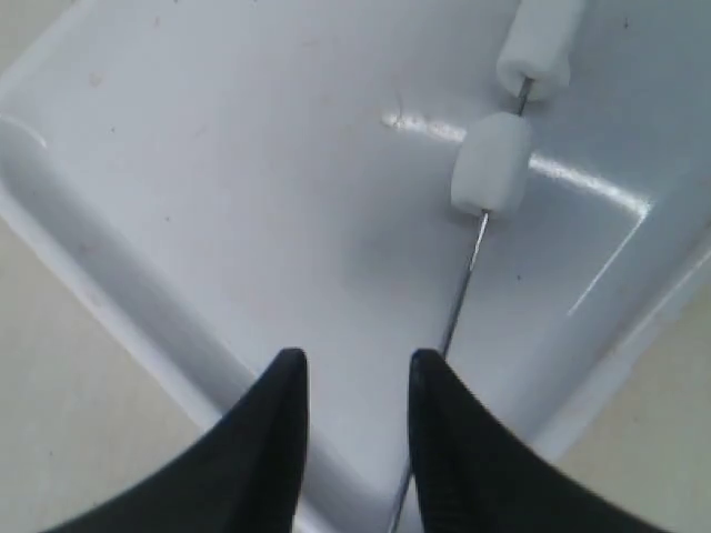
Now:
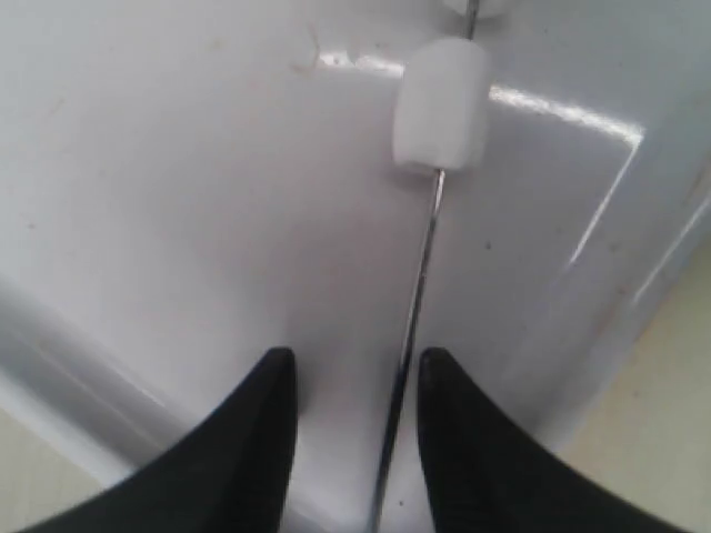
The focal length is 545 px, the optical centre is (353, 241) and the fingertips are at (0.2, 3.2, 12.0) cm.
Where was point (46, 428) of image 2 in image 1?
[164, 375]
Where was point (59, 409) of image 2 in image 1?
[175, 362]
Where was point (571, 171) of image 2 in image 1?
[589, 228]
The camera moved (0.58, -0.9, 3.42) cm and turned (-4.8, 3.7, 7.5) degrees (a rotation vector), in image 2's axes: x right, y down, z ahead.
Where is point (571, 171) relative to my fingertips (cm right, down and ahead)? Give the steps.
Match in image 1: (589, 228)
Lens distortion: small
With the camera's turn undone = (589, 228) rotated by (4.8, -3.7, -7.5) degrees = (543, 155)
Disparity in x = 543 - 571 = -28 px
Pixels from centre = 543 - 353 = 190 px
Depth = (focal length * move right - pixels from centre * move ahead) / disparity = (545 * 0.58 - 190 * 3.42) / (-28) = (316.1 - 649.8) / (-28) = -333.7 / (-28) = 11.9 cm
Right of the camera = (x - centre x) * depth / focal length = (571 - 353) * 11.9 / 545 = 4.8 cm
Down from the camera = (y - centre y) * depth / focal length = (171 - 241) * 11.9 / 545 = -1.5 cm
From the fingertips = (right, down, depth) - fingertips = (4.8, -1.5, 11.9) - (0.2, 3.2, 12.0) = (4.6, -4.7, -0.1) cm
Between the fingers? no
